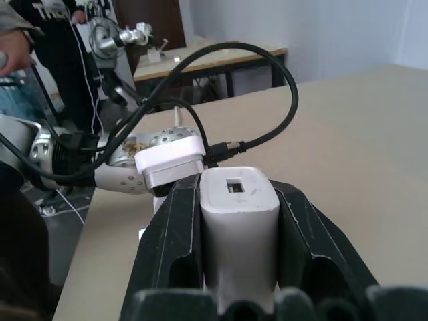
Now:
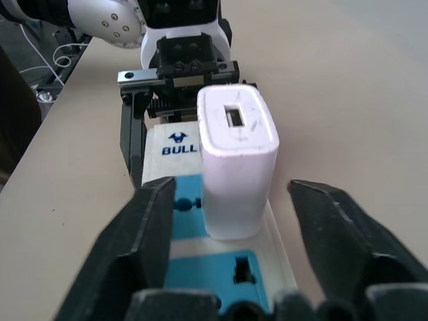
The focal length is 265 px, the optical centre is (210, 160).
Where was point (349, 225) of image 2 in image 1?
on the gripper
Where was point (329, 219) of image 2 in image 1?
on the gripper
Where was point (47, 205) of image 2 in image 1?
out of view
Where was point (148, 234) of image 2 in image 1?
on the gripper
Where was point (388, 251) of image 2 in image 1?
on the gripper
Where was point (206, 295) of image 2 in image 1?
on the gripper
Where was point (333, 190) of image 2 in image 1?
on the gripper
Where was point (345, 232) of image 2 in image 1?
on the gripper
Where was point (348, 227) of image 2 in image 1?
on the gripper
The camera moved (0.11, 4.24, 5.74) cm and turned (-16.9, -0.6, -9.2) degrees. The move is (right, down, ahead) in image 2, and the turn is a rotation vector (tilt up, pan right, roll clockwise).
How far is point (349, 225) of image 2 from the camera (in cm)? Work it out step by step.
In image 1: it moves with the camera, so can't triangulate
Estimated depth ≈ 6.6 cm
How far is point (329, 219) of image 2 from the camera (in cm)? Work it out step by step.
In image 1: it moves with the camera, so can't triangulate
Estimated depth ≈ 7.5 cm
